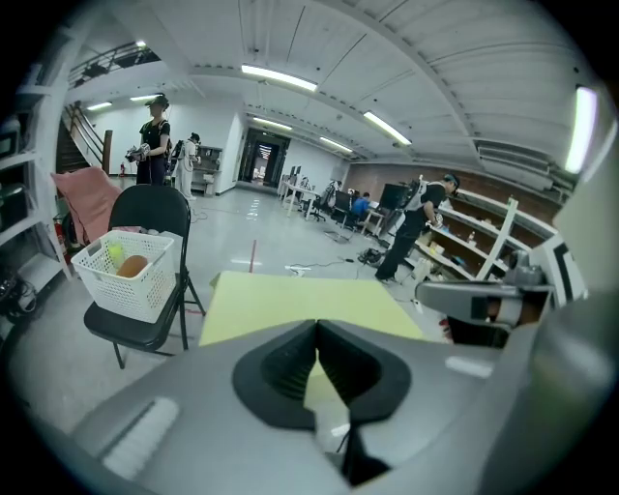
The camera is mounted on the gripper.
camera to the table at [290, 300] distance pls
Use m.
Looks like 0.619 metres.
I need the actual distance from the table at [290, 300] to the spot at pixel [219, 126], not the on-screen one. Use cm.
I get 451.1 centimetres.
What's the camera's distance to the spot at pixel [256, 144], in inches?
Somewhere near 175.5 inches.
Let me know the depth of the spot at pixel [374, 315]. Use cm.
Around 67.4 centimetres.
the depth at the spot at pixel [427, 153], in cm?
About 286.0 centimetres.
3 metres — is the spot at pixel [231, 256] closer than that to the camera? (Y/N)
Y.
